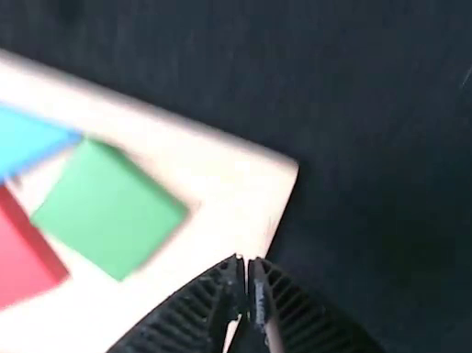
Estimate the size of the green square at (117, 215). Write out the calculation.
Real size ≈ 3.6 cm
Endpoints: (60, 177), (160, 244)
Size in the image = √((160 - 60)² + (244 - 177)²) = 120 px
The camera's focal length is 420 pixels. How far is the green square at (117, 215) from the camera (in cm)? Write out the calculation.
Distance from the camera = focal length × real size / size in the image = 420 × 3.6 / 120 = 12.6 cm
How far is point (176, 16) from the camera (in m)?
0.114
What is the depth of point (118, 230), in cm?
13.6
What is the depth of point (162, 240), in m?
0.138
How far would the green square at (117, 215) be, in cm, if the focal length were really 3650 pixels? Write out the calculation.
Distance from the camera = focal length × real size / size in the image = 3650 × 3.6 / 120 = 109.5 cm
